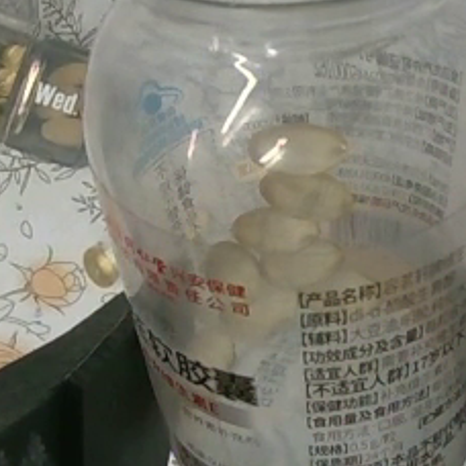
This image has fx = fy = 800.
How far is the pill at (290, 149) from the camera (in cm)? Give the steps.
Actual span ~ 1.0 cm
Edge pixels: (248, 149), (346, 149)
Span in the image = 346 - 248 = 98 px
Distance = focal length * actual span / span in the image = 800 * 1.0 / 98 = 8.2 cm
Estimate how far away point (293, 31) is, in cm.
7.9
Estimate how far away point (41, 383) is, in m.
0.092
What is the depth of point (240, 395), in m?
0.097
